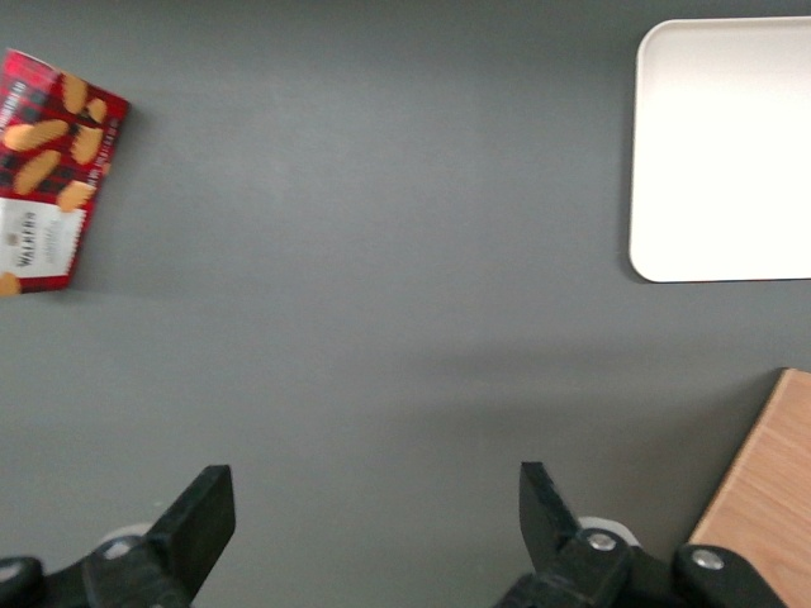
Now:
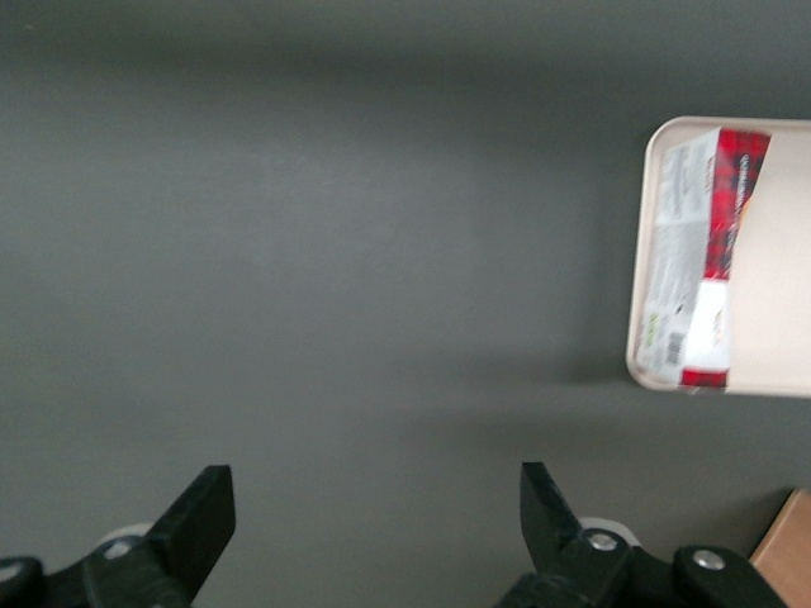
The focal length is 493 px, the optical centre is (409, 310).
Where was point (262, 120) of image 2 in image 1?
[268, 47]
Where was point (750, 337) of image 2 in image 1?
[739, 230]
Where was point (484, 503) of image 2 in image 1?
[504, 406]
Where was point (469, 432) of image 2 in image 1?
[486, 339]
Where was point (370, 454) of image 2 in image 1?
[394, 367]
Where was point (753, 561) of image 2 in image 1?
[748, 436]
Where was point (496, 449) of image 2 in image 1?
[511, 353]
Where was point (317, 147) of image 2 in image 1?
[323, 71]
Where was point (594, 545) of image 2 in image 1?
on the gripper
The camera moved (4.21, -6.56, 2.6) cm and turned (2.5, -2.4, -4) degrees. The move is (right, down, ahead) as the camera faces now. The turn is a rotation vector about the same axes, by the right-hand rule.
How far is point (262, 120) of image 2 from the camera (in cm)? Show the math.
Same point in image 1: (268, 47)
Lens distortion: small
With the camera's turn undone = (268, 47) rotated by (-2.5, 2.4, 4) degrees = (310, 68)
Disparity in y = 68 − 120 = -52 px
Pixels from centre = 68 − 310 = -242 px
Depth = (focal length × move down − pixels from centre × move ahead) ÷ disparity = (493 × (-6.56) − (-242) × 2.6) ÷ (-52) = (-3234.08 − (-629.2)) ÷ (-52) = -2604.88 ÷ (-52) = 50.1 cm
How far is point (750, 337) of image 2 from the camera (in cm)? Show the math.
Same point in image 1: (739, 230)
Lens distortion: small
With the camera's turn undone = (739, 230) rotated by (-2.5, 2.4, 4) degrees = (772, 274)
Disparity in y = 274 − 337 = -63 px
Pixels from centre = 274 − 310 = -36 px
Depth = (focal length × move down − pixels from centre × move ahead) ÷ disparity = (493 × (-6.56) − (-36) × 2.6) ÷ (-63) = (-3234.08 − (-93.6)) ÷ (-63) = -3140.48 ÷ (-63) = 49.8 cm
